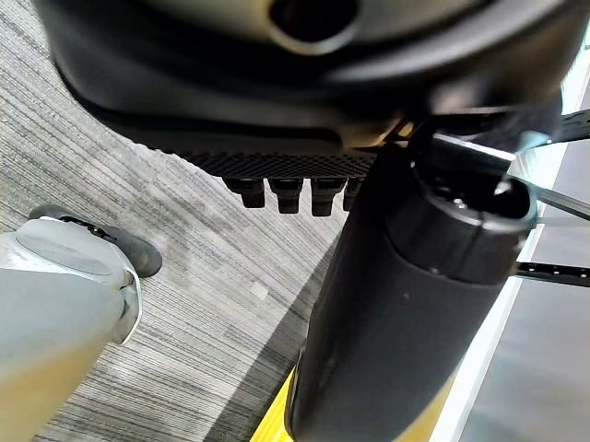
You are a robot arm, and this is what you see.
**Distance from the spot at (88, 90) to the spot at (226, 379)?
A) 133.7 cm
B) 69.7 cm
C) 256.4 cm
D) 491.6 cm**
B) 69.7 cm

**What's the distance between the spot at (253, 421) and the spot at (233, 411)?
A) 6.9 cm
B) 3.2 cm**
A) 6.9 cm

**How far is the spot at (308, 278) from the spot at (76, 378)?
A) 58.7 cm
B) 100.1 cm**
A) 58.7 cm

